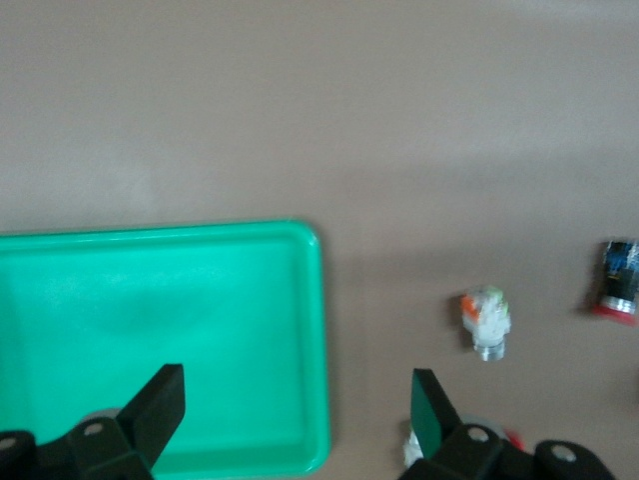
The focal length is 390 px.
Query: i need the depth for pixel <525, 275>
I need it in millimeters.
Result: 386
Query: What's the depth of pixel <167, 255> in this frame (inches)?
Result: 14.2
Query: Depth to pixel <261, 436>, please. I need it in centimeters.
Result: 39.5
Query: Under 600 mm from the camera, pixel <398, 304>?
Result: yes
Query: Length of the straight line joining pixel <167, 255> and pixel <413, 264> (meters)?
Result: 0.235
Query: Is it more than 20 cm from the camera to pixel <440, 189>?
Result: yes
